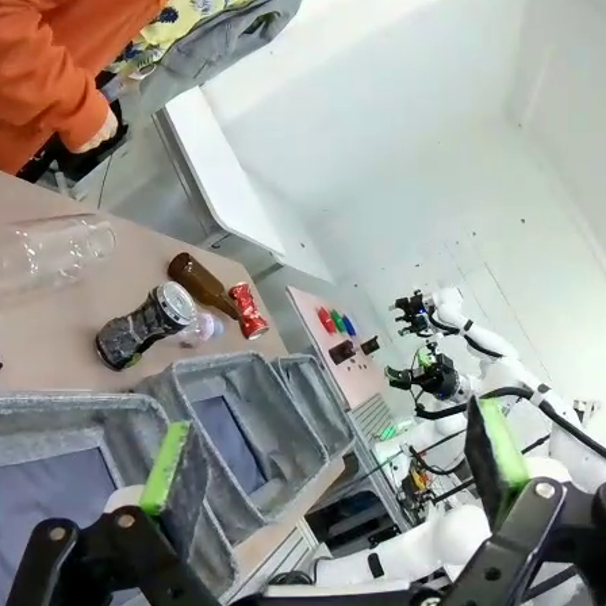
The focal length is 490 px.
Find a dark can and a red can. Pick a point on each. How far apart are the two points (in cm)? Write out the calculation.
Dark can: at (168, 310), depth ~ 53.4 cm
Red can: at (252, 323), depth ~ 106.0 cm
Offset in the image plane ~ 6.0 cm
Depth offset = 106.0 - 53.4 = 52.6 cm
Distance = sqrt(offset in the image plane**2 + depth offset**2) = sqrt(6.0**2 + 52.6**2) = 52.9 cm
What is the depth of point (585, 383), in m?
3.439
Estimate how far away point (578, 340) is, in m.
3.488
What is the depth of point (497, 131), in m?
3.824
